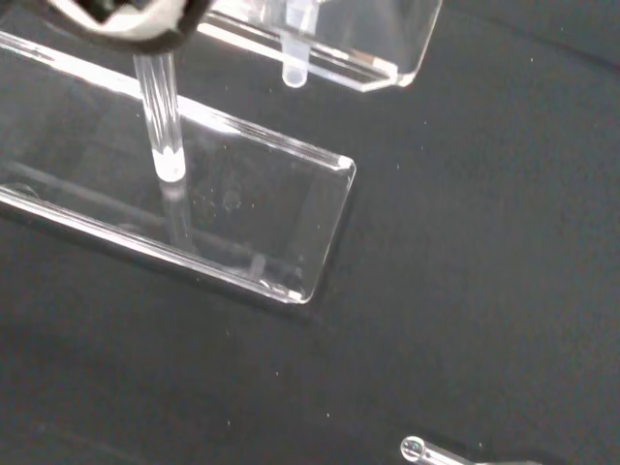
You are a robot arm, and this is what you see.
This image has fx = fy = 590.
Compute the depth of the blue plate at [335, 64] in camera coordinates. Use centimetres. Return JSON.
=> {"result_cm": null}
